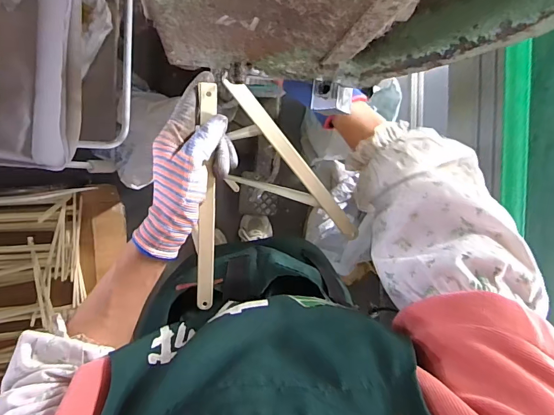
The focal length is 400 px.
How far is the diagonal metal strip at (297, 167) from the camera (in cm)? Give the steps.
Edge pixels: (223, 78), (344, 234)
Real size ≈ 20.8 cm
Size in the image = √((344 - 223)² + (234 - 78)²) = 197 px
Distance from the camera = focal length · real size / size in the image = 400 · 20.8 / 197 = 42.2 cm
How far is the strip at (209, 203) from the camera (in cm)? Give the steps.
Edge pixels: (207, 83), (203, 309)
Real size ≈ 23.5 cm
Size in the image = √((207 - 203)² + (309 - 83)²) = 226 px
Distance from the camera = focal length · real size / size in the image = 400 · 23.5 / 226 = 41.6 cm
